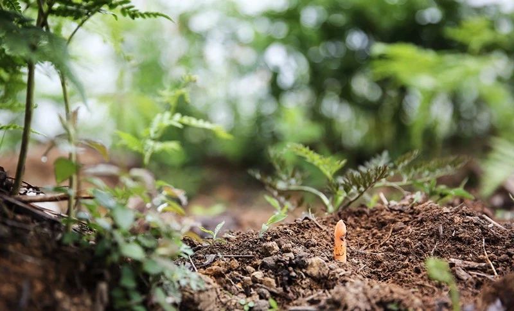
the green leaf at (317,159) to the fern plant at (354,178) straight line - 5.4 centimetres
Euclidean distance the surface at (92,261) to the fern frond at (432,168) - 42.0 centimetres
the fern plant at (354,178) depth - 75.2 centimetres
the fallen branch at (47,198) camera distance - 62.4 centimetres
